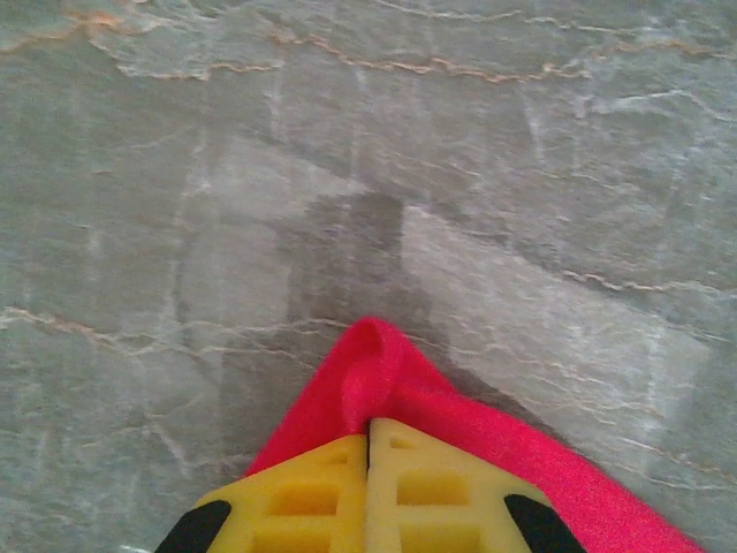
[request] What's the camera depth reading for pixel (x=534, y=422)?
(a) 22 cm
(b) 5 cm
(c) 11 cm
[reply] c
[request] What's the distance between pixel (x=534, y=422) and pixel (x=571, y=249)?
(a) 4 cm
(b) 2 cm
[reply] a
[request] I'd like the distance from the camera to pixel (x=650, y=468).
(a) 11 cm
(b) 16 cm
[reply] a
